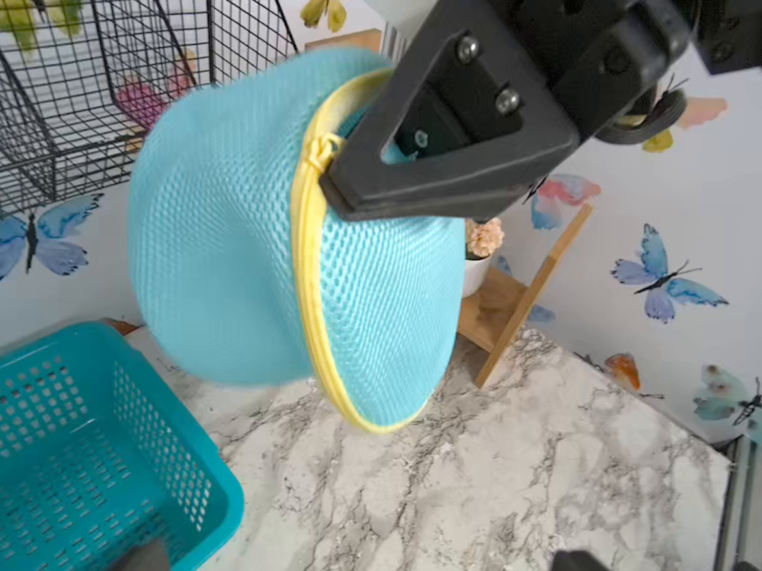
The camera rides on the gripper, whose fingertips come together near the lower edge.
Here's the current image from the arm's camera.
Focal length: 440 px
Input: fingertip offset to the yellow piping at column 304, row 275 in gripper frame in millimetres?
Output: 14 left, 43 up and 55 forward
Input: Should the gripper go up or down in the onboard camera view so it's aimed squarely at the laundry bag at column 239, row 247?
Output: up
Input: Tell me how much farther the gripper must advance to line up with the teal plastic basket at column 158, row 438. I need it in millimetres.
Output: 267
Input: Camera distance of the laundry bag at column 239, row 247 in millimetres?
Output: 139
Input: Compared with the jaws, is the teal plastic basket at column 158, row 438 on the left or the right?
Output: left
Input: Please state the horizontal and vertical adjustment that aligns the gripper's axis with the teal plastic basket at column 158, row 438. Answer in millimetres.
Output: 189 left and 196 down
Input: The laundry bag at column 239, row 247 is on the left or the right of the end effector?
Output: left
